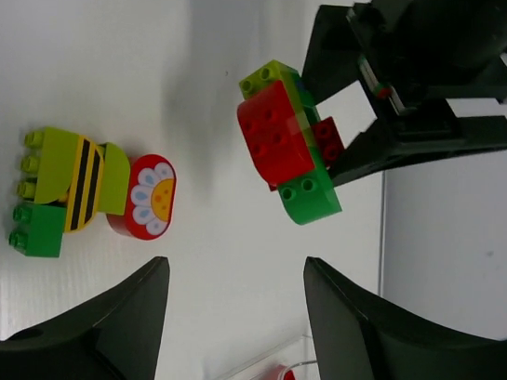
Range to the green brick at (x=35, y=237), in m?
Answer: I'd say 0.218 m.
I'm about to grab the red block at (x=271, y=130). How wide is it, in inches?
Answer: 1.4 in
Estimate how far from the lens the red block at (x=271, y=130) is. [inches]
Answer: Somewhere near 9.0 in.
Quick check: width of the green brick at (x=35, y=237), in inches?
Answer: 1.2 in
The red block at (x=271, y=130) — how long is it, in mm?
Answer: Best guess, 59 mm.
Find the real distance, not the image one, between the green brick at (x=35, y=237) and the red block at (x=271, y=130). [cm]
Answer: Around 15.7 cm.
